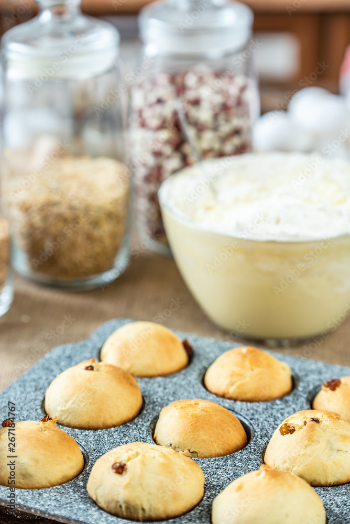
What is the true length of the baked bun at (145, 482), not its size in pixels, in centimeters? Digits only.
6.5
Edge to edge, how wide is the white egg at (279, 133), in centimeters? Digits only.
3.7
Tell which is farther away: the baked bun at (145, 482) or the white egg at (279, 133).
white egg
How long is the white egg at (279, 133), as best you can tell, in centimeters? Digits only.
5.9
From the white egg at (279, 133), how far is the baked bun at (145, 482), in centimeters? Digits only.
45.8
